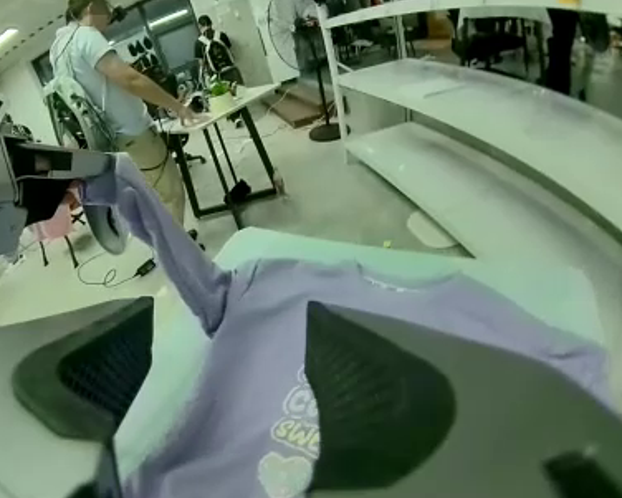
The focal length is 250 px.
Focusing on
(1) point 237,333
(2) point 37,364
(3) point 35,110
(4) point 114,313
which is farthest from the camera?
(3) point 35,110

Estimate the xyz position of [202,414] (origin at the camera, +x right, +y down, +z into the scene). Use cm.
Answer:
(-11.3, 20.7, 27.2)

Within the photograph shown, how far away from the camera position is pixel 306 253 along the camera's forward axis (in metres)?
0.446

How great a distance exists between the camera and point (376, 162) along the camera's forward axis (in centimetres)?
152.6

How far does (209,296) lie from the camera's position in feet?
1.083

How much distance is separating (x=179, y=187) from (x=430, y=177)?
4.327 ft

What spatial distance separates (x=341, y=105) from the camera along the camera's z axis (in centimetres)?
159.3

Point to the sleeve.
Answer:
[157, 237]

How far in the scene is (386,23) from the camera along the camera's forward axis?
3.274 meters

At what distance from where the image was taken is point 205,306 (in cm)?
32.4

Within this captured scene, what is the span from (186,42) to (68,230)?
3.802 metres

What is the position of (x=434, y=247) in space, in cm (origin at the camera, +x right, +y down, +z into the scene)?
(58.4, 0.9, 122.7)

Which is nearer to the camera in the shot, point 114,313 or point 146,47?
point 114,313

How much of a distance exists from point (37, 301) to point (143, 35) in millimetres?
4527

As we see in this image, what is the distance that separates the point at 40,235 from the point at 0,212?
207.5 cm

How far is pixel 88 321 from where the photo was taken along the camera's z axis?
5.6 cm

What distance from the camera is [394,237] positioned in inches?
52.27

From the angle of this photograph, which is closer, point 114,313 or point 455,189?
point 114,313
